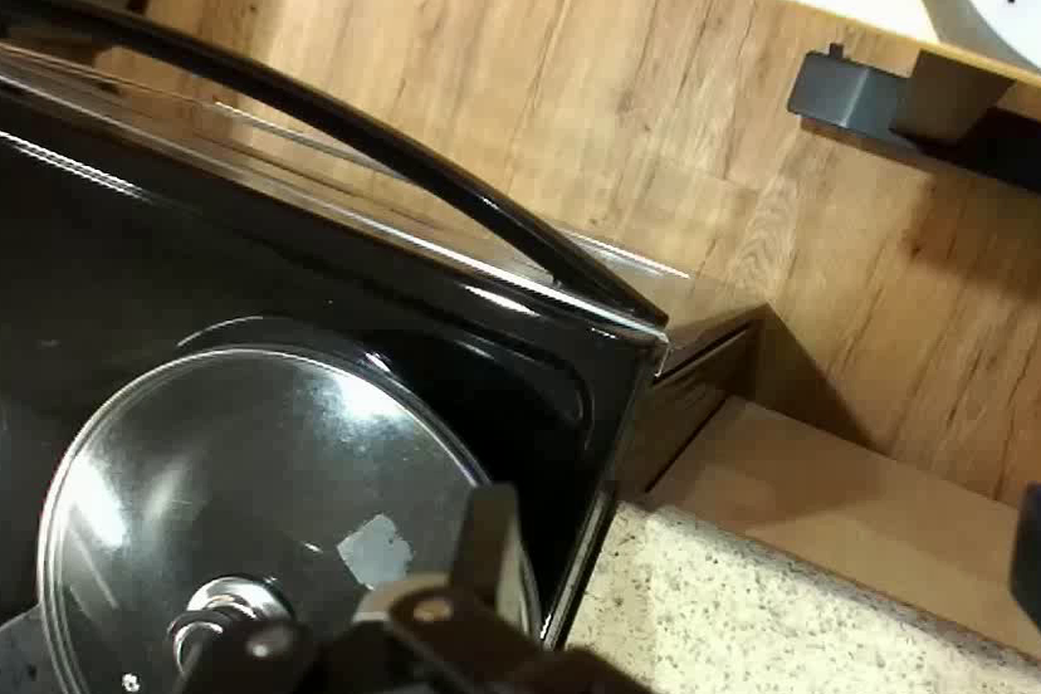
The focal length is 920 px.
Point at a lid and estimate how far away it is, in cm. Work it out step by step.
Pixel: (262, 484)
Endpoints: (48, 636), (410, 395)
Apparent size = sqrt((410 - 48)**2 + (636 - 395)**2) = 435 px
Physical size ~ 22.3 cm
Distance = focal length * physical size / apparent size = 920 * 22.3 / 435 = 47.2 cm
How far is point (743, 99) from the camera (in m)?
1.335
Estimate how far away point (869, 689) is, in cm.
53.2
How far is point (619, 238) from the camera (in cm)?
141.1
